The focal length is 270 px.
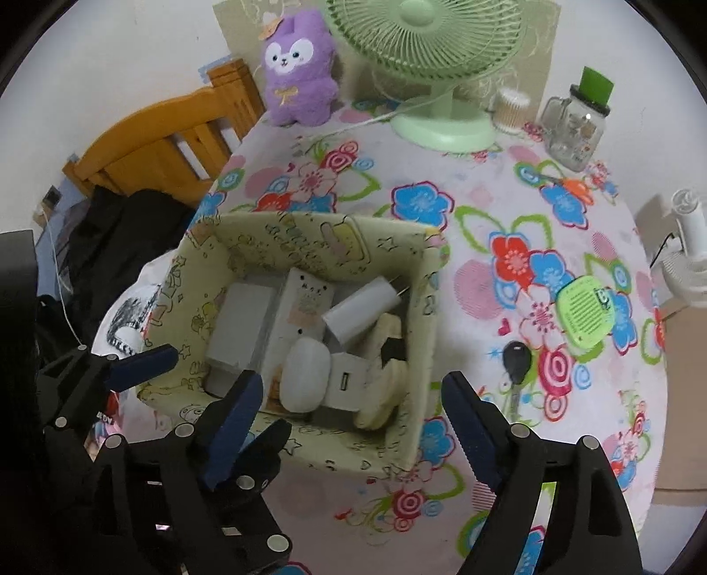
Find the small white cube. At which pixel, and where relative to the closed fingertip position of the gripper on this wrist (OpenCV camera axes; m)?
(347,383), offset (-0.004, 0.018, 0.051)

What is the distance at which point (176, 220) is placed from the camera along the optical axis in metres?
0.699

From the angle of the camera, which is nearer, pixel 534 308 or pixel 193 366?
pixel 193 366

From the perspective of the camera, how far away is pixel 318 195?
323 mm

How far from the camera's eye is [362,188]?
1.043ft

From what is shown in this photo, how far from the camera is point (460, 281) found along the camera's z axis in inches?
9.99

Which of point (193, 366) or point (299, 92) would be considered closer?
point (193, 366)

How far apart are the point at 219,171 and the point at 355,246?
635mm

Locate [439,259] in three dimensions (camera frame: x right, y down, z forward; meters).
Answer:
(0.054, -0.027, 0.161)

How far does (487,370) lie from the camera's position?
21.8cm

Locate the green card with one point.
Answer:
(586, 308)

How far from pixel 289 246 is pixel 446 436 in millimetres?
205

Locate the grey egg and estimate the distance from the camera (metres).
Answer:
(305, 374), 0.177 metres

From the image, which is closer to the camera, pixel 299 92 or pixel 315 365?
pixel 315 365

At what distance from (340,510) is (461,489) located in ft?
0.349

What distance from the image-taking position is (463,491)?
0.586 feet

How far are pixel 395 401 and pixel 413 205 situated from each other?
23.1 centimetres

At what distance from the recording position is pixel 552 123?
0.922ft

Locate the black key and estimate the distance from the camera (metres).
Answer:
(515, 367), 0.212 metres

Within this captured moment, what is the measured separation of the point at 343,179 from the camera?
0.328m

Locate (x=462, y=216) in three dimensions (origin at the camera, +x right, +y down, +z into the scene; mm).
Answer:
(129, -99, 284)

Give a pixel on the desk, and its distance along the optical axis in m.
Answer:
(508, 173), 0.305 m
